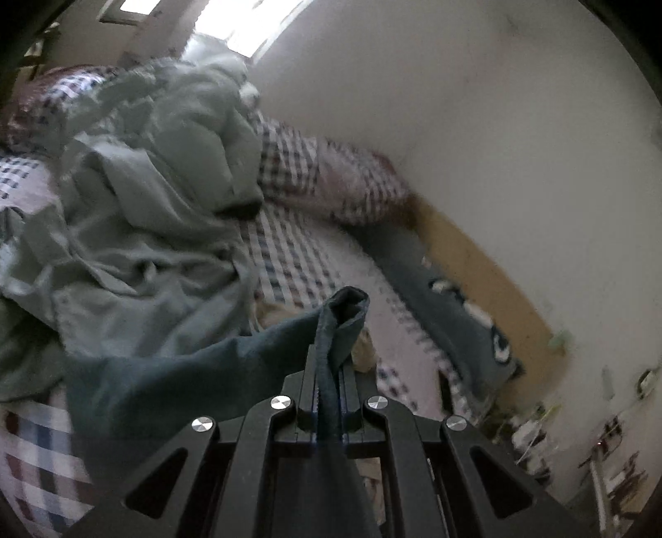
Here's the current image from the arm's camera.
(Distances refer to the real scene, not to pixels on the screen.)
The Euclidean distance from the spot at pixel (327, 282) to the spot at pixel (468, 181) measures 44 inches.
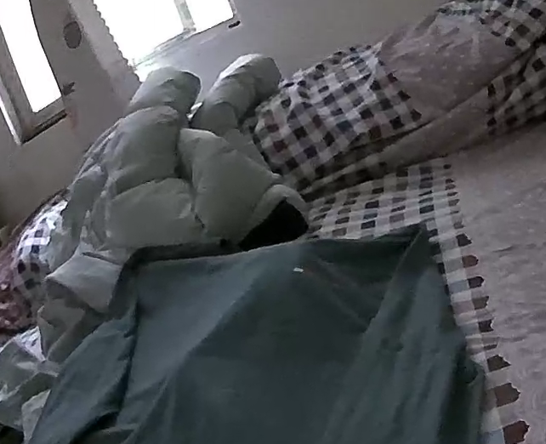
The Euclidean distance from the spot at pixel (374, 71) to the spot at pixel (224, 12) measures 31 inches.
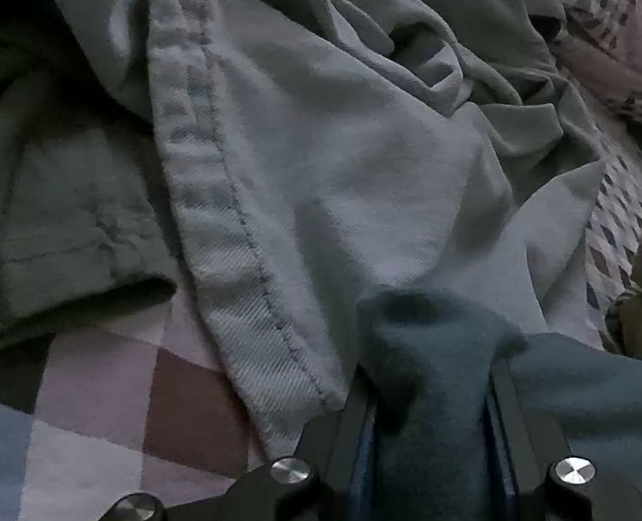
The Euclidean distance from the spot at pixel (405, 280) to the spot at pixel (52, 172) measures 4 inches.
